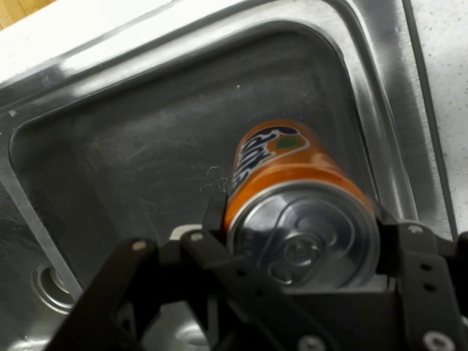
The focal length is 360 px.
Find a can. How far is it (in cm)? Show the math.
Pixel: (300, 224)
Opposite edges: (227, 204), (370, 204)
Span in pixels = 370 − 227 = 143 px
Real span ≈ 5.4 cm
Depth = focal length × real span ÷ span in pixels = 360 × 5.4 ÷ 143 = 13.6 cm
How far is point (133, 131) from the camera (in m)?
0.455
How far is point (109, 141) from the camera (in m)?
0.464
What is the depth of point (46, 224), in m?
0.397
